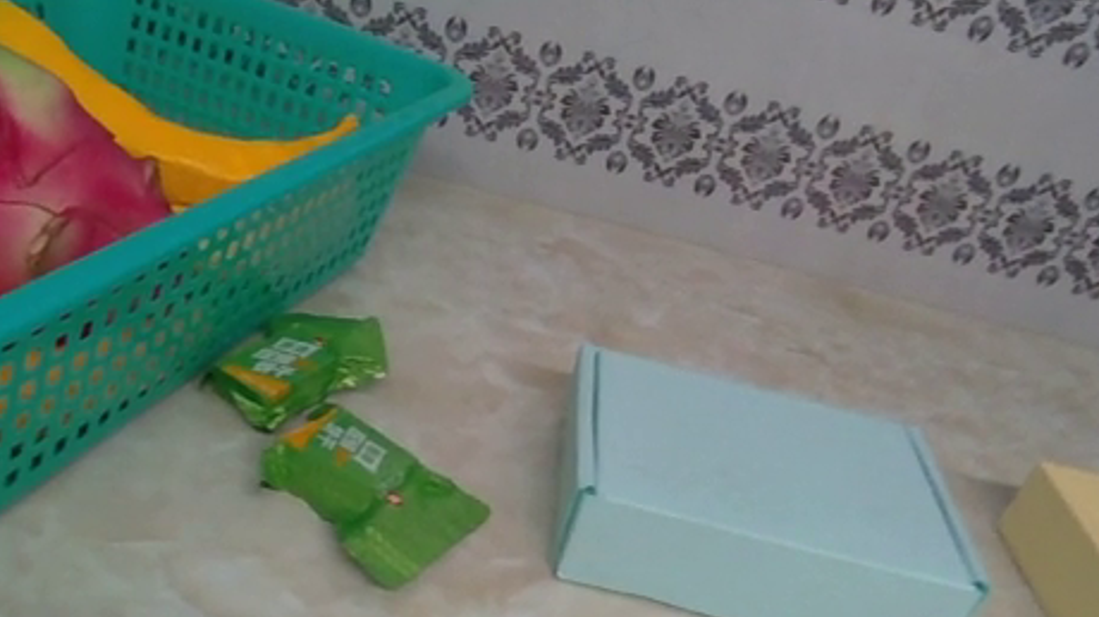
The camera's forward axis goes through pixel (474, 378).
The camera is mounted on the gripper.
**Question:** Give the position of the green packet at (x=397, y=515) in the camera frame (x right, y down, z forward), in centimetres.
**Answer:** (-2.8, 5.0, 34.3)

